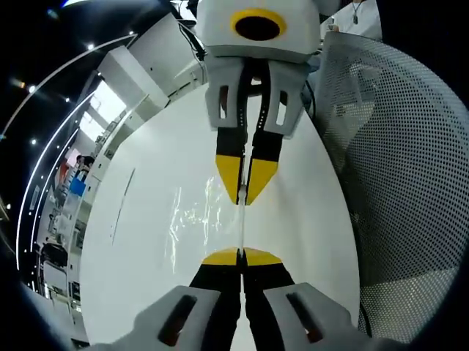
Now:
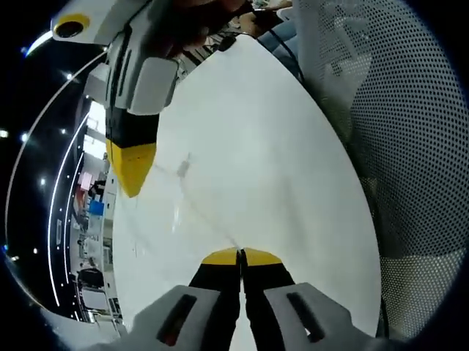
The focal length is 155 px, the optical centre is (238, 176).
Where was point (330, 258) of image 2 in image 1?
[315, 265]
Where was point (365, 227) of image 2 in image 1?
[347, 241]
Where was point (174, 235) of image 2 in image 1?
[161, 228]
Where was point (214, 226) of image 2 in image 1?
[207, 225]
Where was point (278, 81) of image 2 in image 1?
hidden
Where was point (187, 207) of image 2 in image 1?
[182, 204]
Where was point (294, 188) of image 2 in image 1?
[290, 202]
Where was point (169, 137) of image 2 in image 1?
[174, 137]
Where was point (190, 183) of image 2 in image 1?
[189, 183]
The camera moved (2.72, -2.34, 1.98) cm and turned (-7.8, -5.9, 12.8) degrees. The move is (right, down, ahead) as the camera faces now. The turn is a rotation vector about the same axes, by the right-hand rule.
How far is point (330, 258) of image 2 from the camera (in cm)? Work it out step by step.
In image 1: (315, 265)
Lens distortion: too large to triangulate
Estimated depth ≈ 11.9 cm
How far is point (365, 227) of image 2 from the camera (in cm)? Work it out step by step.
In image 1: (347, 241)
Lens distortion: too large to triangulate
Estimated depth ≈ 10.7 cm
